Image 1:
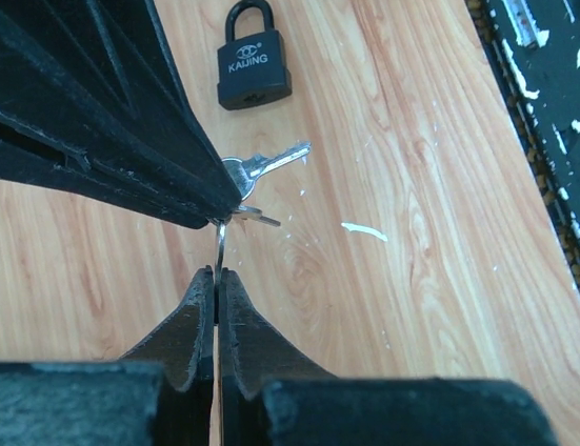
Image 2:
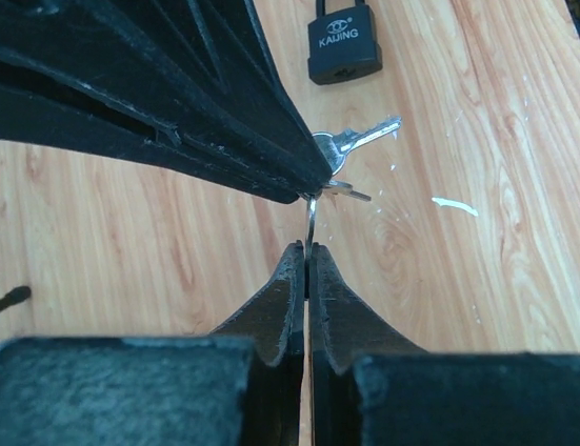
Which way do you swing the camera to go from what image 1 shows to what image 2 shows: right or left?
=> Left
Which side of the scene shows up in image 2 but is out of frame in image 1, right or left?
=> Left
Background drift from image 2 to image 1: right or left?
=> Left
